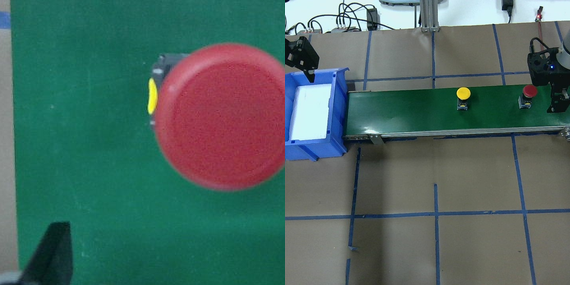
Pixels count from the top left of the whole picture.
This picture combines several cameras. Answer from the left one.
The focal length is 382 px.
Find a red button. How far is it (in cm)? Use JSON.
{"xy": [229, 116], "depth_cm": 13.8}
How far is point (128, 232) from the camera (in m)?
0.176
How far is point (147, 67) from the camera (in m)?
0.166
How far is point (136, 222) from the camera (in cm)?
17.5
